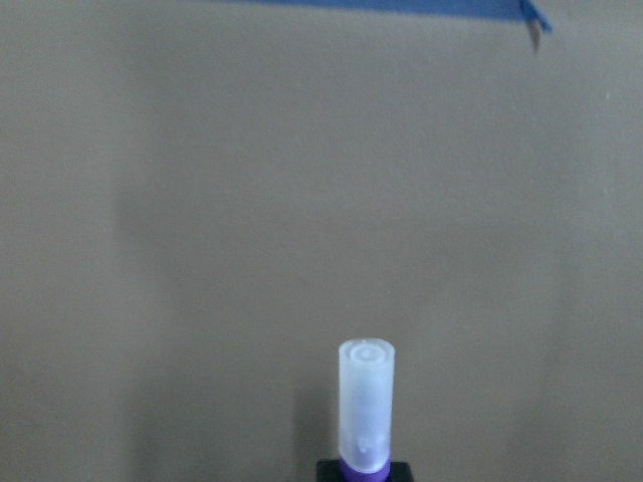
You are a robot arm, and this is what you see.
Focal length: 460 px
depth of the point at (514, 28)
(Unit: cm)
Answer:
17.3 centimeters
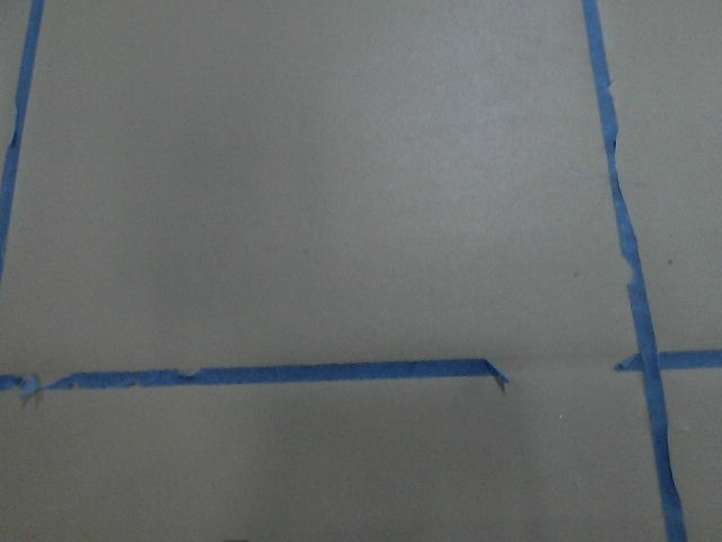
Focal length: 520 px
depth of the point at (62, 375)
(Unit: cm)
Answer:
31.7 centimeters
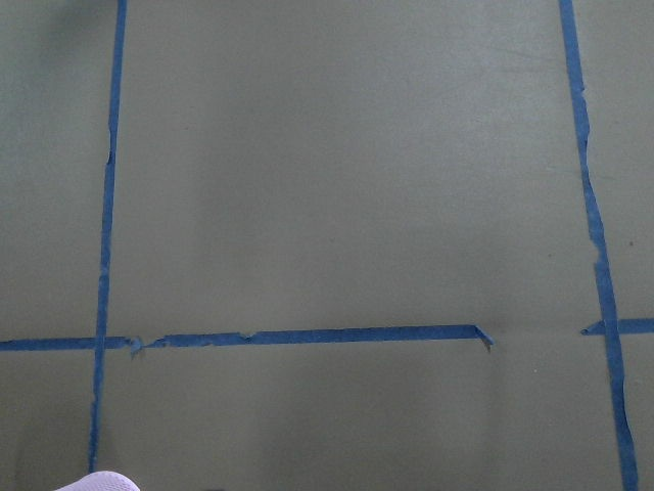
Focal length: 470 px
depth of the point at (366, 352)
(Unit: cm)
Answer:
35.6 centimeters
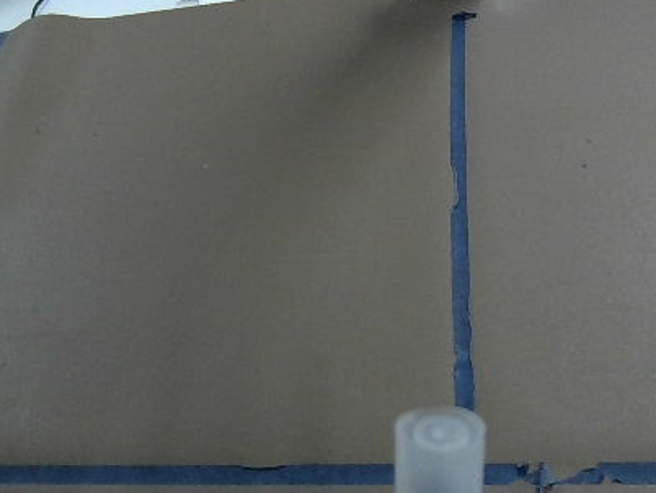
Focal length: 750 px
depth of the point at (84, 221)
(Unit: cm)
Answer:
50.7 centimeters
